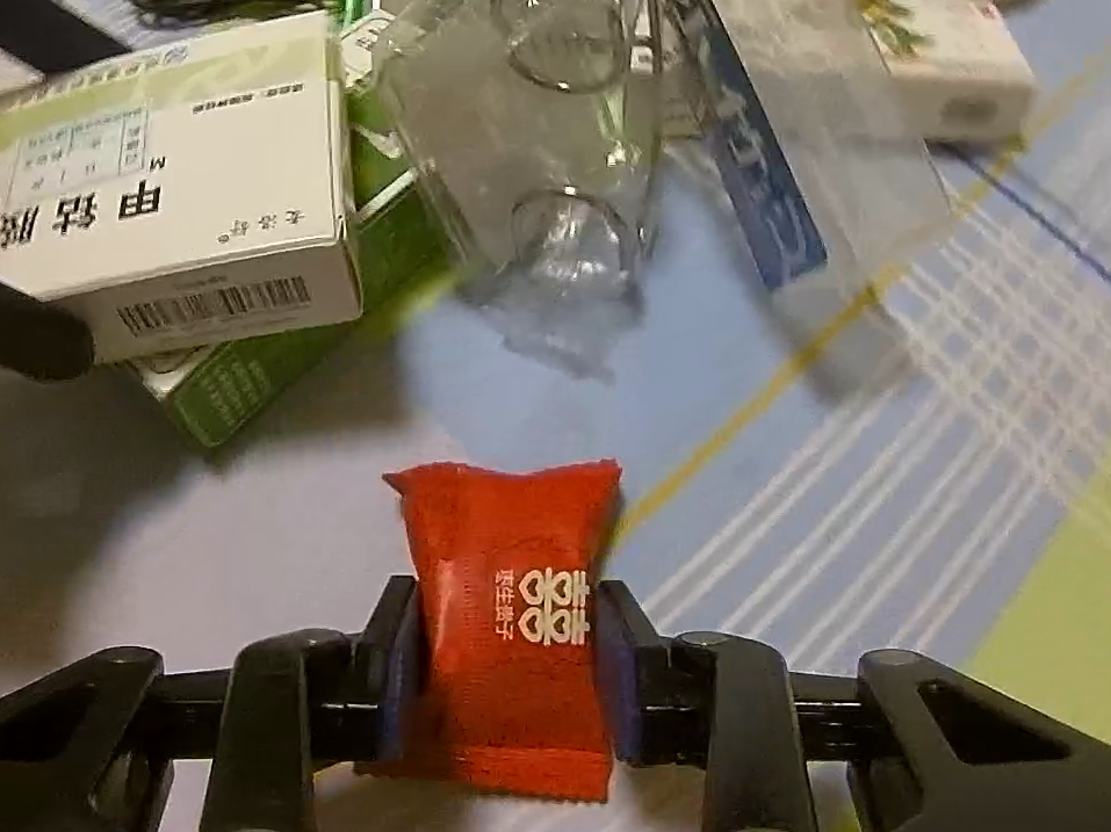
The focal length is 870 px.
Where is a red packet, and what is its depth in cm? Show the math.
Location: (505, 551)
Edge pixels: (500, 790), (503, 474)
Apparent size = √((503 − 500)² + (790 − 474)²) = 316 px
True size ≈ 5.4 cm
Distance from the camera = focal length × true size / apparent size = 870 × 5.4 / 316 = 14.9 cm
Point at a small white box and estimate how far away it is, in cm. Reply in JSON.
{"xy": [962, 80], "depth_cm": 20.2}
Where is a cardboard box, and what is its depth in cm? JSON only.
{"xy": [215, 389], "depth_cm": 17.0}
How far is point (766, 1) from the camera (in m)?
0.150
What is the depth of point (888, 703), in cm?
7.6
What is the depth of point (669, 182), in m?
0.215
